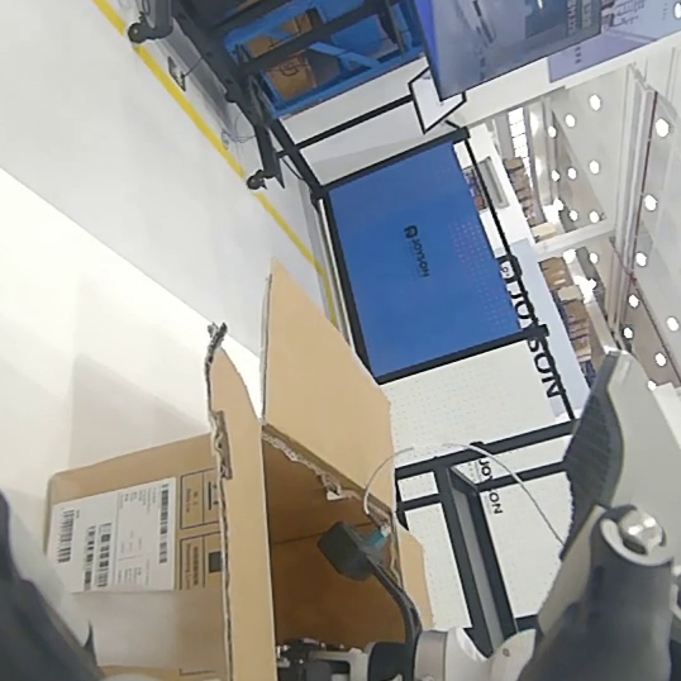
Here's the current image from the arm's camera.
Operator: At a 90 millimeters opening, is the white sticker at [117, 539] too wide for the gripper fingers? Return a boolean.
Robot: false
Operator: Identify the direction, left or right, in which the white sticker must move to be horizontally centred in the picture.
Robot: right
Operator: For the box at [195, 534] to reach the location of the white sticker at [117, 539], what distances along the camera's left/right, up/down and forward/back are needed? (Unit: mm) A rough figure will do. Positive means right and down and forward.
Robot: -51, 12, 25
